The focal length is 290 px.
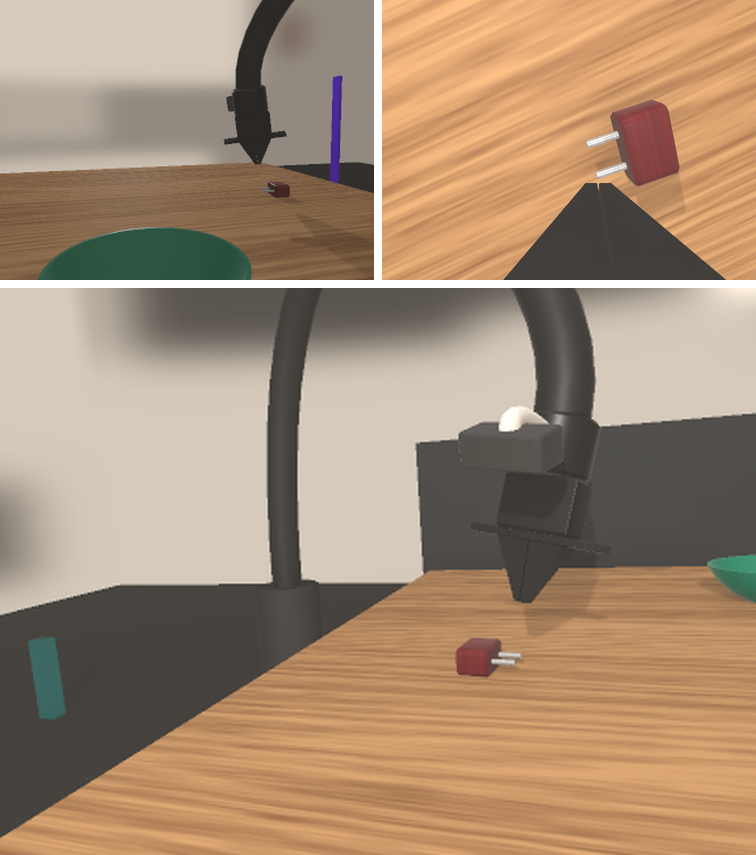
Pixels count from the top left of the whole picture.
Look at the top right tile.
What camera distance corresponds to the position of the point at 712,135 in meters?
0.177

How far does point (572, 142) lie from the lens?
16.6cm

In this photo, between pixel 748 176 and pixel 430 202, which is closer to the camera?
pixel 430 202

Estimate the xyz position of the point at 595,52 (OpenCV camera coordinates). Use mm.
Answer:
(14, -47, 154)

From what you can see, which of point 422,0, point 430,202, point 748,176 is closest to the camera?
point 422,0

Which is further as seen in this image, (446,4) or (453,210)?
(453,210)

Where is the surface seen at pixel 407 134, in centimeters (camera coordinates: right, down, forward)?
(-8.5, -0.3, 15.2)

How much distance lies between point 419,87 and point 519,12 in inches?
2.50

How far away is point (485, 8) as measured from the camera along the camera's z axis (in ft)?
0.464

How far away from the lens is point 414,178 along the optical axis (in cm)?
15.9

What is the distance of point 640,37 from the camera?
15.5 centimetres

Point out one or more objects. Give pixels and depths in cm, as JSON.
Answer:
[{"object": "charger", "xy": [641, 143], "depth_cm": 14.8}]

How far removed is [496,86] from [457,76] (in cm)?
2.0

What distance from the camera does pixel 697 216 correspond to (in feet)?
0.627

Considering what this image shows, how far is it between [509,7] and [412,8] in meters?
0.045

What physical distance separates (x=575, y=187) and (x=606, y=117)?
4.6 cm

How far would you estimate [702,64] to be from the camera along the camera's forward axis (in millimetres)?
164

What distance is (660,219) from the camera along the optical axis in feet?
0.616
